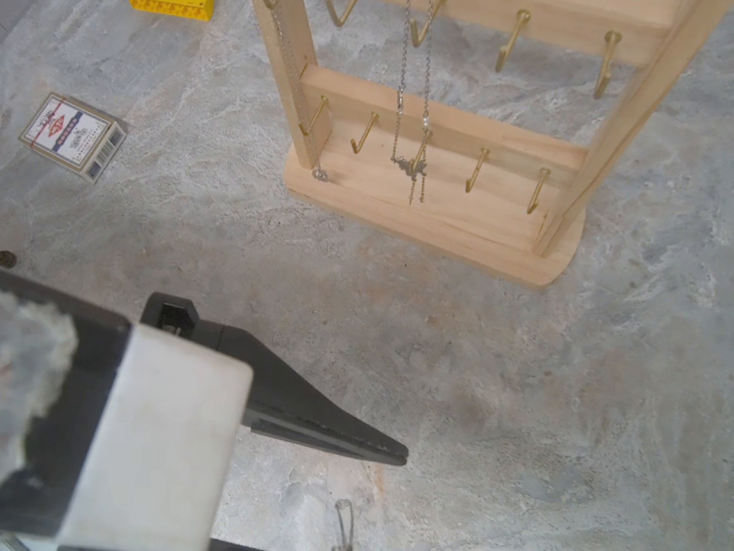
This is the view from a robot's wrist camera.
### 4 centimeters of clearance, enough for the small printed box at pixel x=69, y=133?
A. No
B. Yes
A

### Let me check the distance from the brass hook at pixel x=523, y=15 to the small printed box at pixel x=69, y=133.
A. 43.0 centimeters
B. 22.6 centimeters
A

